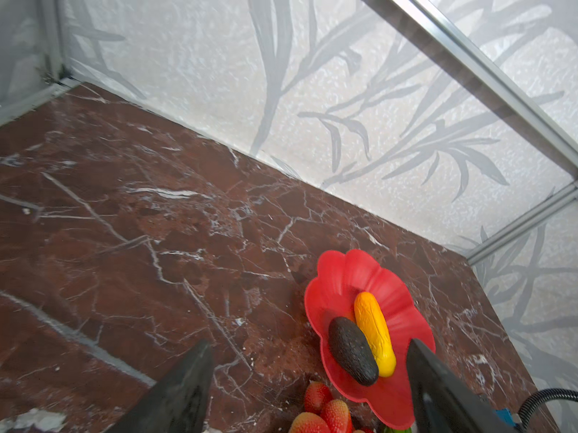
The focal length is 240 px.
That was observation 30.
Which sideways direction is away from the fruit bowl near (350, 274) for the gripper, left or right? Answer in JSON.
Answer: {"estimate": "left"}
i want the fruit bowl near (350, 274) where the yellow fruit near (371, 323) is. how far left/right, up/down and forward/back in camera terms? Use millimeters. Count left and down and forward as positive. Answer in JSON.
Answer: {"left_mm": -23, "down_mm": 58, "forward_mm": -74}
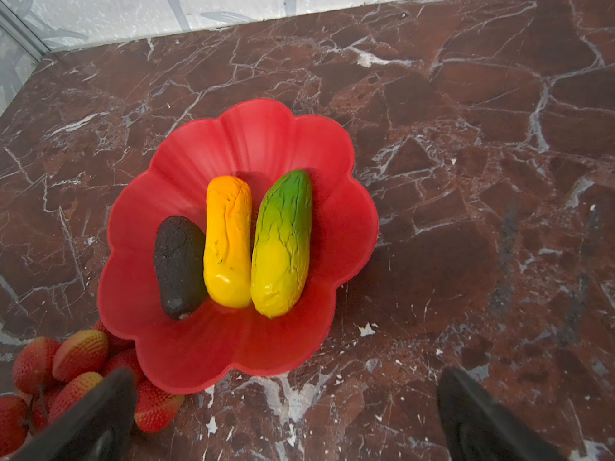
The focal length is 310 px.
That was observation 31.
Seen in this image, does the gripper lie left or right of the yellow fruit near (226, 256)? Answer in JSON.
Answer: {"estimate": "right"}
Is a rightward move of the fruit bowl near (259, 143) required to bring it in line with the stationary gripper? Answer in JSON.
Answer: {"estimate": true}
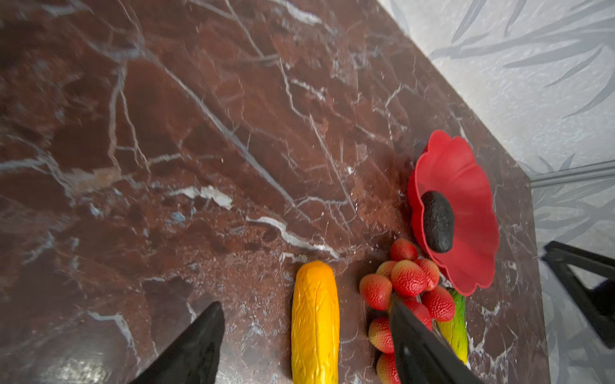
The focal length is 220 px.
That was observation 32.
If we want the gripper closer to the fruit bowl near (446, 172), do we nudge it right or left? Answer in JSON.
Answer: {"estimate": "right"}
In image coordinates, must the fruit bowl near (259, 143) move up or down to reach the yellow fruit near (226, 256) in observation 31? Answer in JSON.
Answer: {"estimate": "down"}
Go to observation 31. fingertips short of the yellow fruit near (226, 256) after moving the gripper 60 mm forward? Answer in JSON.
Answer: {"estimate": true}
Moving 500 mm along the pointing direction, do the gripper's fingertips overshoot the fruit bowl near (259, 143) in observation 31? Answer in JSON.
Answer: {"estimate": true}
